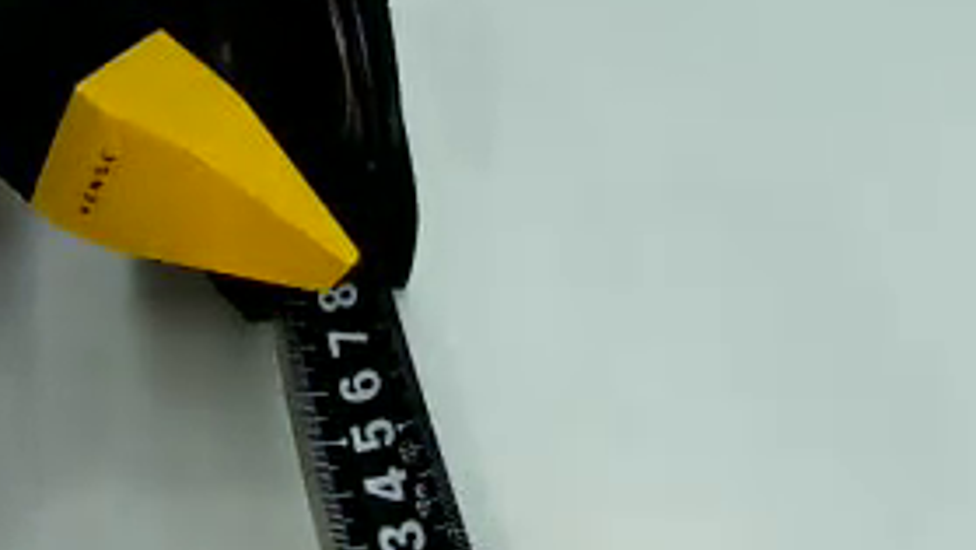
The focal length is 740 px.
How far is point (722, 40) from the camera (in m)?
0.198
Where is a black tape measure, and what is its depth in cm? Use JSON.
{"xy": [390, 520], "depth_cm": 11.8}
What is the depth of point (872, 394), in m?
0.149
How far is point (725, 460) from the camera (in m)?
0.144
